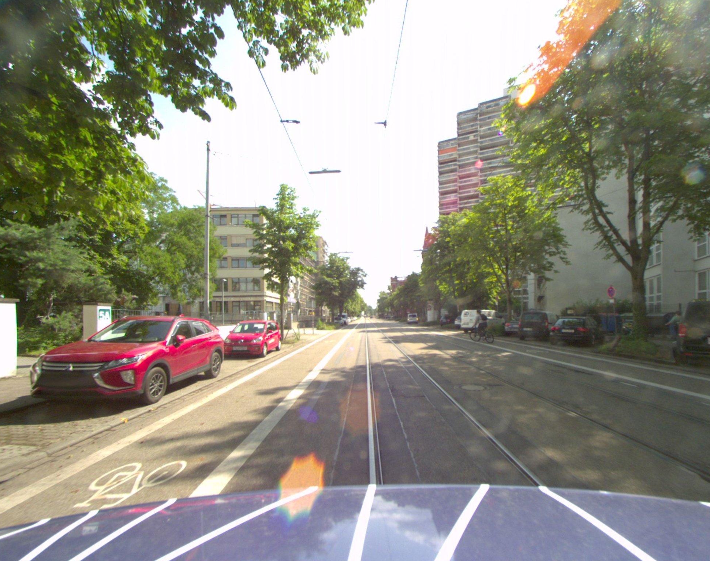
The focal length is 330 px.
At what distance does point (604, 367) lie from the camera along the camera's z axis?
962 cm

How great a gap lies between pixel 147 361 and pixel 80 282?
1253cm

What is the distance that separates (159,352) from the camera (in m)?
6.61

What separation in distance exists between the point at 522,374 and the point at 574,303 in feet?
91.7

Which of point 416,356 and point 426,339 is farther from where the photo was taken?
point 426,339

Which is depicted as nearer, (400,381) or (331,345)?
(400,381)

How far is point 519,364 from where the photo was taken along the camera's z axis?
1023cm

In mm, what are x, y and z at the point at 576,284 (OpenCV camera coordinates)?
(21378, 371, 31067)

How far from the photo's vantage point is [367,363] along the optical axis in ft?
36.2

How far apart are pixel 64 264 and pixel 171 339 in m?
12.0

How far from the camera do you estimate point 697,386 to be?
6841 mm

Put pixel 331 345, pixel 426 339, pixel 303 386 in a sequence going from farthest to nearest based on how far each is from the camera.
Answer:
pixel 426 339, pixel 331 345, pixel 303 386

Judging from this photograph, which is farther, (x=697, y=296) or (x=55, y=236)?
(x=697, y=296)

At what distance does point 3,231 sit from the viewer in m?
15.7

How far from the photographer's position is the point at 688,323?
8572 mm

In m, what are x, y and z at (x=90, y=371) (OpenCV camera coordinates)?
(-4.25, 1.48, 5.50)

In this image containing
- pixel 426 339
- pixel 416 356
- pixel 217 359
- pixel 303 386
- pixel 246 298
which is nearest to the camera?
pixel 303 386

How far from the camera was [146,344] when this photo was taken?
805cm

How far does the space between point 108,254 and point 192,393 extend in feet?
66.8

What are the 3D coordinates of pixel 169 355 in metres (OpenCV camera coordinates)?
(-3.75, 1.56, 6.88)

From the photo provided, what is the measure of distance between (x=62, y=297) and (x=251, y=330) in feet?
26.7

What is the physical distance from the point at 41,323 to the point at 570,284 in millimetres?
37625

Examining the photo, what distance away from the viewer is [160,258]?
79.9 ft
